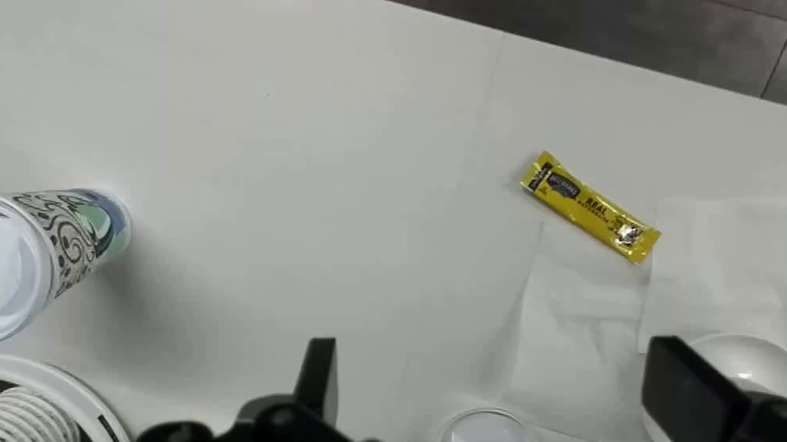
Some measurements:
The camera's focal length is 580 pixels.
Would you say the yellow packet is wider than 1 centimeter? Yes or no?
yes
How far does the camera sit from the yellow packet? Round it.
41 centimeters
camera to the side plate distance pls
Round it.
43 centimeters
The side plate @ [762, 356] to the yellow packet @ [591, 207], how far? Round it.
17 centimeters
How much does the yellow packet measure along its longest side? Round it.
11 centimeters
